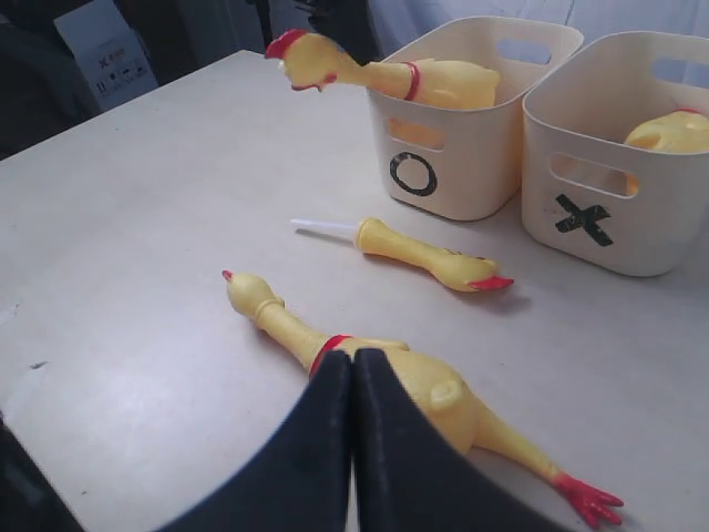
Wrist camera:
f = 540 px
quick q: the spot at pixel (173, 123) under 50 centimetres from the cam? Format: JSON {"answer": false}
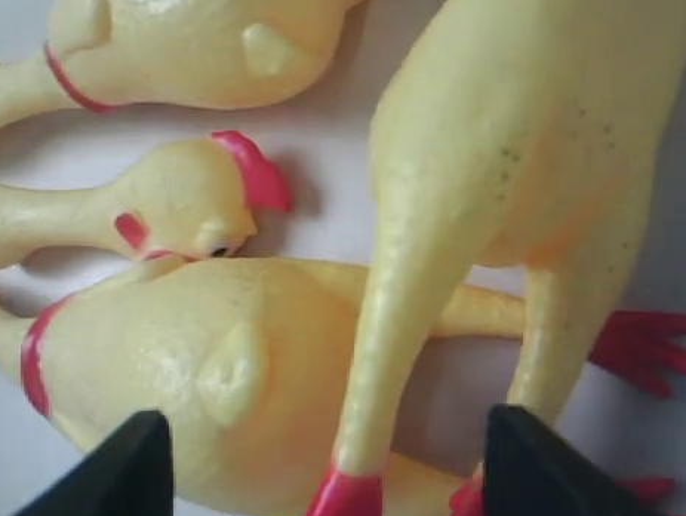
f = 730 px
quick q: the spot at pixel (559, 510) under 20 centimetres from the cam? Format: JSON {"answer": true}
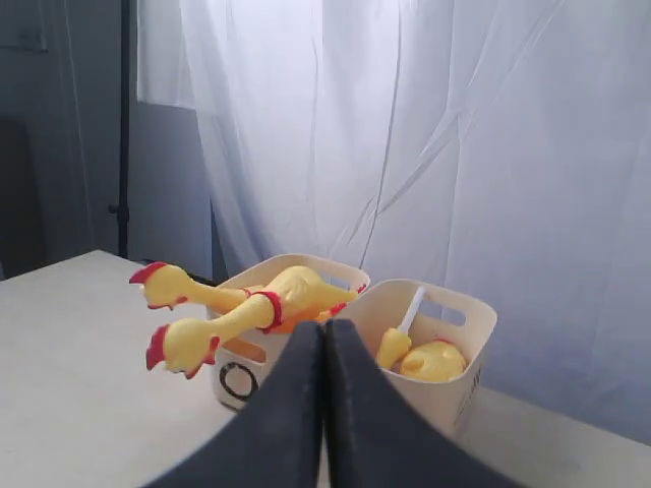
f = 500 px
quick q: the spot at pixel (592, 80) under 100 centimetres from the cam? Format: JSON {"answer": true}
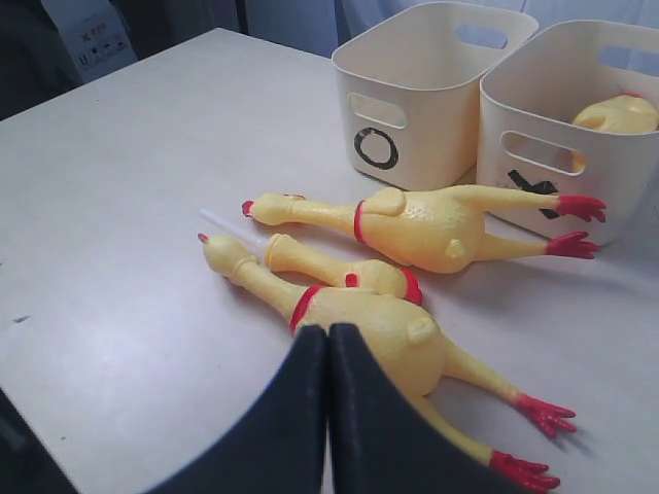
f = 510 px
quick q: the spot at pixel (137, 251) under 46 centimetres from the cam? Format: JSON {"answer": false}
